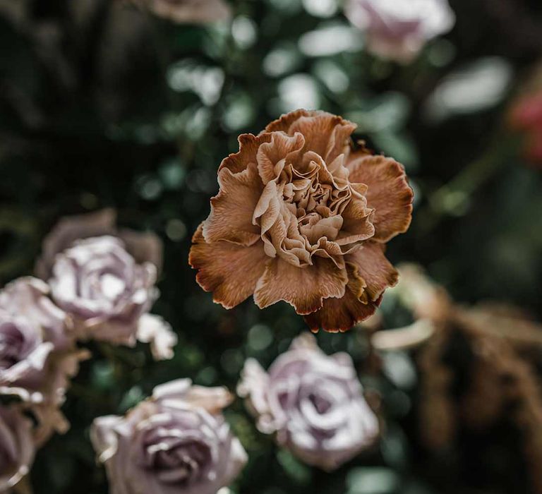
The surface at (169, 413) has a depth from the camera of 37.2 centimeters.
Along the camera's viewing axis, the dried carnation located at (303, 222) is 29.8 centimeters out.
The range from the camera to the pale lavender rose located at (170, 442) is 37.1 centimeters.
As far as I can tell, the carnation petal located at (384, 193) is 31.3 centimeters from the camera.
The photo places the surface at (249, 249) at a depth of 30.8 centimeters.
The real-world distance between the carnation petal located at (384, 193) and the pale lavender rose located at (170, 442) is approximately 12.1 centimeters.
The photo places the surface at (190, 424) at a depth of 37.3 centimeters.
